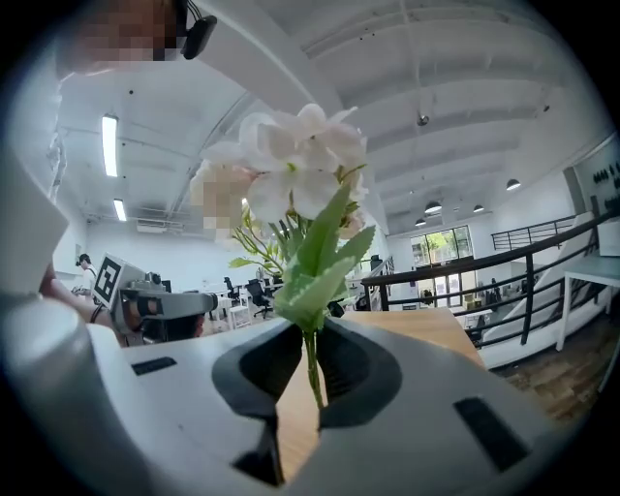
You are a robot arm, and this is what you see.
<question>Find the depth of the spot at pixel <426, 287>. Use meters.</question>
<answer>6.43</answer>
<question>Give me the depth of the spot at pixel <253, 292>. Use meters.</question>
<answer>3.82</answer>
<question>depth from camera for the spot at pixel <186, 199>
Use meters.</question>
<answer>3.26</answer>
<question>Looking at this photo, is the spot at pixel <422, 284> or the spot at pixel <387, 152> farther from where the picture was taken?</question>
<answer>spot at pixel <422, 284></answer>
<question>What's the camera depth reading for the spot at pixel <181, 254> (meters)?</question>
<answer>4.28</answer>
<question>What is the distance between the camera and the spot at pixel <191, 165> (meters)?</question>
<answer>2.23</answer>
